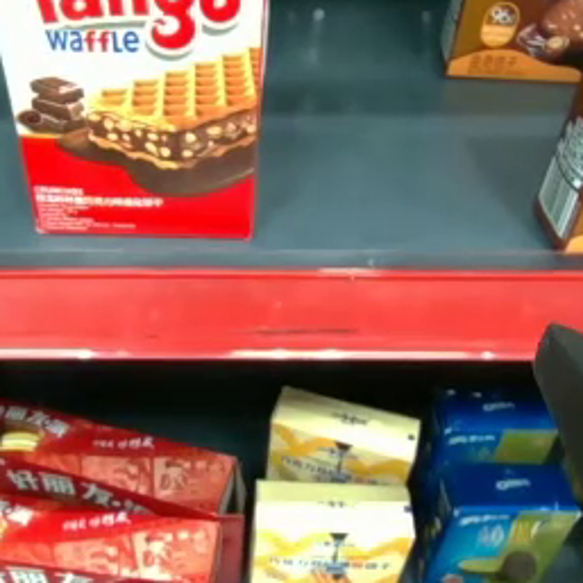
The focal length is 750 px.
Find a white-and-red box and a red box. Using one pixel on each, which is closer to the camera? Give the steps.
White-and-red box: pixel (130, 32), depth ≈ 30.3 cm
Red box: pixel (60, 543), depth ≈ 57.4 cm
Comparison: 30.3 < 57.4
Closer to the camera: white-and-red box
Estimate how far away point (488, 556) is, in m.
0.66
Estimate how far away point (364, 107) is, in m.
0.45
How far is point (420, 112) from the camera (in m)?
0.45
